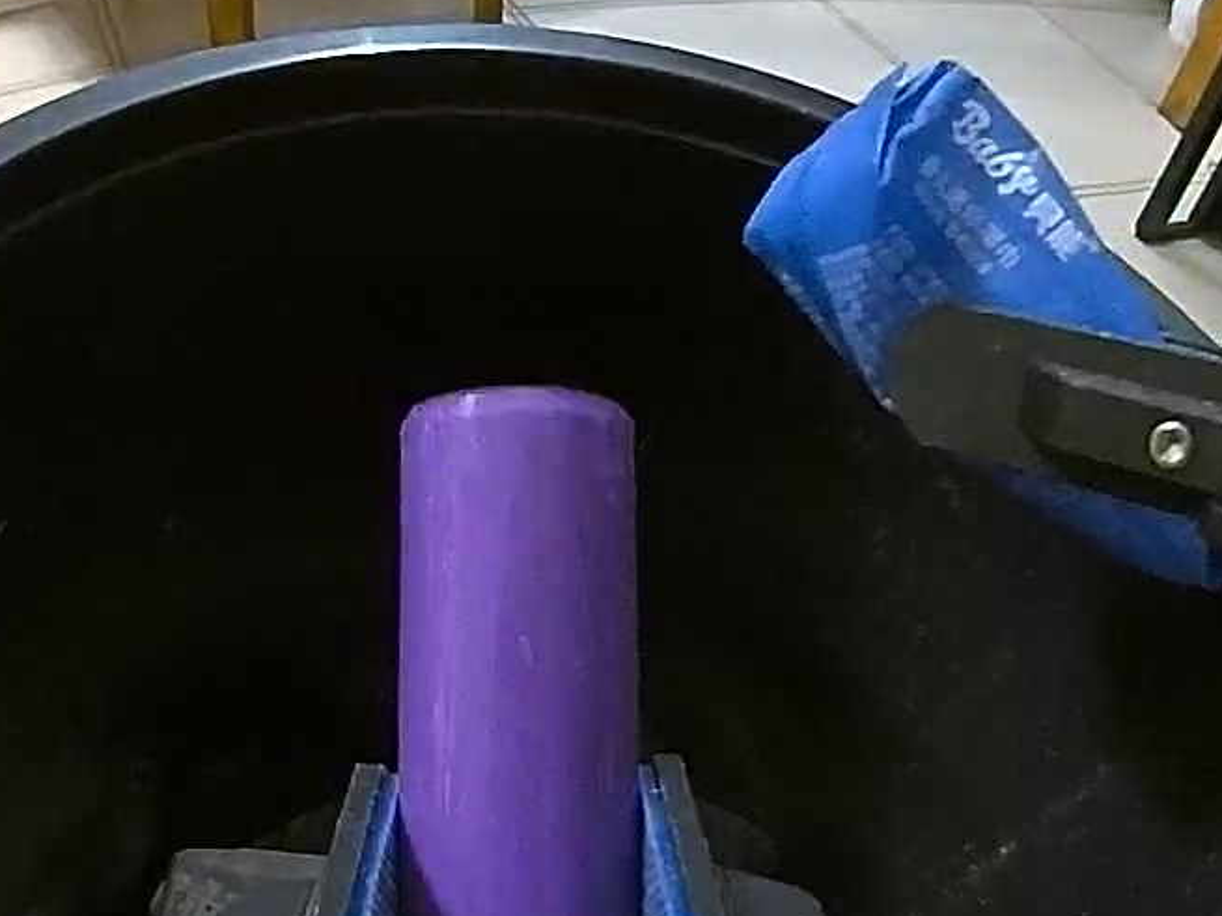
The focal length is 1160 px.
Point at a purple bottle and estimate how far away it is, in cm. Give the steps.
Location: (519, 487)
Endpoints: (399, 741), (636, 739)
Size in pixels = sqrt((636 - 399)^2 + (741 - 739)^2) = 237 px
Real size: about 2.4 cm
Distance from the camera = focal length * real size / size in pixels = 1160 * 2.4 / 237 = 11.7 cm
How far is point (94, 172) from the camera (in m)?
0.175
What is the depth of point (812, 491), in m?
0.241
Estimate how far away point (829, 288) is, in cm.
14.9
